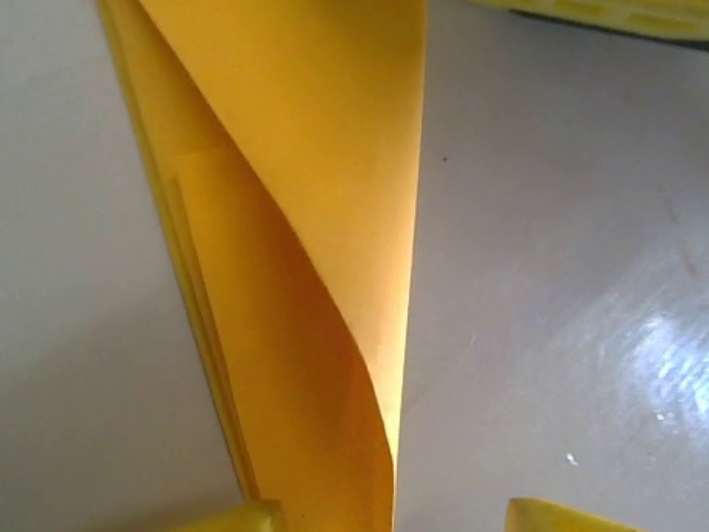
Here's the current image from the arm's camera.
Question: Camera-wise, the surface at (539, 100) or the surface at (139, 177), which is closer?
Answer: surface at (139, 177)

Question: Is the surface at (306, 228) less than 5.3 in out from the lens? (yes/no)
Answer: Yes

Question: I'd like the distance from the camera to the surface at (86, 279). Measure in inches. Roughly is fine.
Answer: 3

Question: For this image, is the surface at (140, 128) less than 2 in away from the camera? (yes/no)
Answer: No

